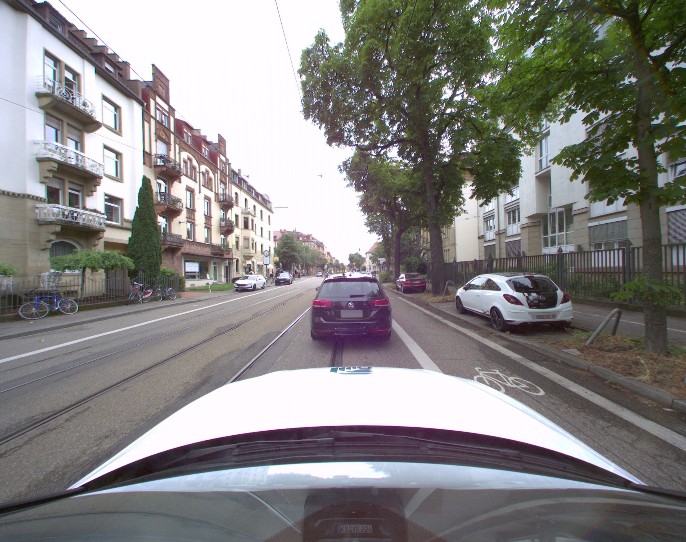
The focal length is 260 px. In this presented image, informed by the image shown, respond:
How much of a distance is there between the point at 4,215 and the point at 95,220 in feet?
11.5

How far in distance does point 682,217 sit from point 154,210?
2711 cm

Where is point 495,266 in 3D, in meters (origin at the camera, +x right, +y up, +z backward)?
(8.93, 0.18, -15.55)

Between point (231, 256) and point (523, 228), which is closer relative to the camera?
point (523, 228)

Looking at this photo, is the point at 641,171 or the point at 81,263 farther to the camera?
the point at 81,263

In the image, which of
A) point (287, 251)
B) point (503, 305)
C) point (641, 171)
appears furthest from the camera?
point (287, 251)

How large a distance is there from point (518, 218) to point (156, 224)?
31.2m

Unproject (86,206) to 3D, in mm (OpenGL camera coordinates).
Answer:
(-17046, 4091, -16755)

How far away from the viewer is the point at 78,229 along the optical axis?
15434 millimetres

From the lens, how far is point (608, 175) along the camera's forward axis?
4054 mm

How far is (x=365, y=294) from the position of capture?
16.4 ft

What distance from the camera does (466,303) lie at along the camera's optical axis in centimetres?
858

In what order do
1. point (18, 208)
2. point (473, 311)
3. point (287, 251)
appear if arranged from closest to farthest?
point (473, 311) → point (18, 208) → point (287, 251)

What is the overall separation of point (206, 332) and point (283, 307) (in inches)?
177

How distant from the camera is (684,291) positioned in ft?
23.0

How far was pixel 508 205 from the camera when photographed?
23.4 meters

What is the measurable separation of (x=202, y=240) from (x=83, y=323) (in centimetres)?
2380

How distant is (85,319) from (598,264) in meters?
24.9

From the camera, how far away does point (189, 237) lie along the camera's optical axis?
28782 mm

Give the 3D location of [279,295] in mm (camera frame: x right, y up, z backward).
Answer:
(-4570, -1722, -17090)

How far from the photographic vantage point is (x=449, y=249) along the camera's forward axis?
37748 mm

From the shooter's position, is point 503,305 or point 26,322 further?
point 26,322

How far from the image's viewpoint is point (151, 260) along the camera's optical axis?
50.0ft
